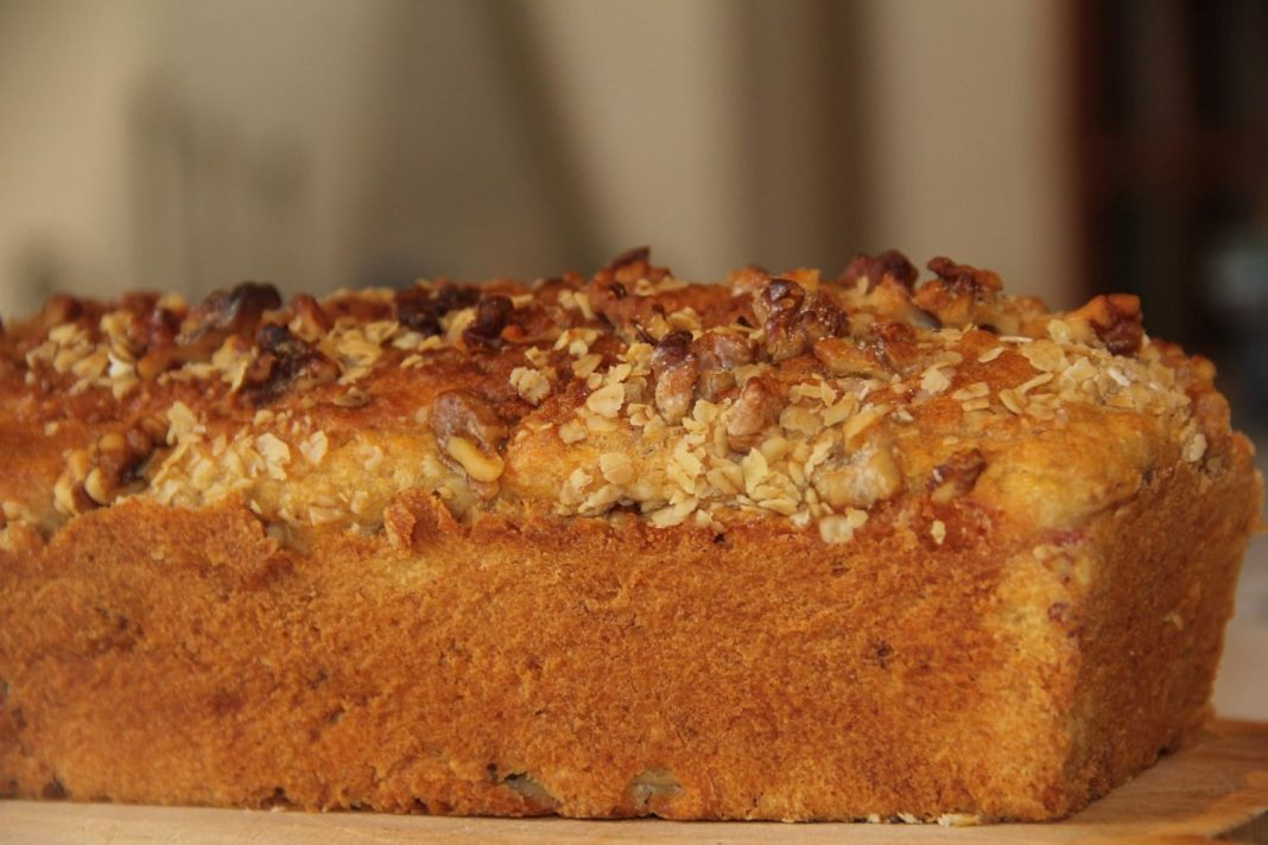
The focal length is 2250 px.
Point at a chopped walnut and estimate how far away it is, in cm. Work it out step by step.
Position in the image: (107, 468)
Edge pixels: (57, 506), (164, 426)
Apparent span = √((164 − 57)² + (506 − 426)²) = 134 px
True span ≈ 2.2 cm
Distance = focal length × true span ÷ apparent span = 2250 × 2.2 ÷ 134 = 36.9 cm
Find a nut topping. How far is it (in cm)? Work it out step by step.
Position in the image: (797, 318)
Edge pixels: (753, 311), (849, 325)
Apparent span = √((849 − 753)² + (325 − 311)²) = 97 px
True span ≈ 1.5 cm
Distance = focal length × true span ÷ apparent span = 2250 × 1.5 ÷ 97 = 34.8 cm
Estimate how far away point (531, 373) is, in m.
0.364
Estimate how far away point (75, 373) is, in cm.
39.5
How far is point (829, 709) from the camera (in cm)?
35.1
